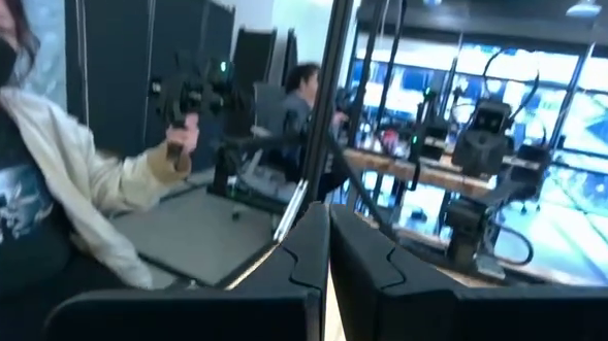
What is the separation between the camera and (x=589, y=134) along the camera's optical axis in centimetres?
300.2

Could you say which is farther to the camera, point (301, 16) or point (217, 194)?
point (301, 16)

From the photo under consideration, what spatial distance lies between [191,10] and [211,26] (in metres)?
0.18

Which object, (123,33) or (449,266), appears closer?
(449,266)

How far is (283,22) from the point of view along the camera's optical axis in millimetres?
2705

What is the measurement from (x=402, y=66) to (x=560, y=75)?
1.37 meters

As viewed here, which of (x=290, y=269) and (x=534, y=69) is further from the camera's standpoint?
(x=534, y=69)

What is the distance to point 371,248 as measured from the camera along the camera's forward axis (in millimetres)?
73

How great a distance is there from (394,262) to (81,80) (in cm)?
192.6

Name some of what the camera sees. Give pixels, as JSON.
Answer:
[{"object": "handheld controller", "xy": [186, 95]}]

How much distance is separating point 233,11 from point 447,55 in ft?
6.43

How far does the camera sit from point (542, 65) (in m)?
2.96

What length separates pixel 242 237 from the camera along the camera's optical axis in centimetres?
74.0

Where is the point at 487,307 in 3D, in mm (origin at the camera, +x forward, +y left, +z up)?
(36, -20, -15)

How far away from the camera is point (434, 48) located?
10.204 ft

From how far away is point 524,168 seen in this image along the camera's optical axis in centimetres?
52.7

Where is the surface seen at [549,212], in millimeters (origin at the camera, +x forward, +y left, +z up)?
(3274, -2400, -413)

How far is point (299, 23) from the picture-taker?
110.84 inches
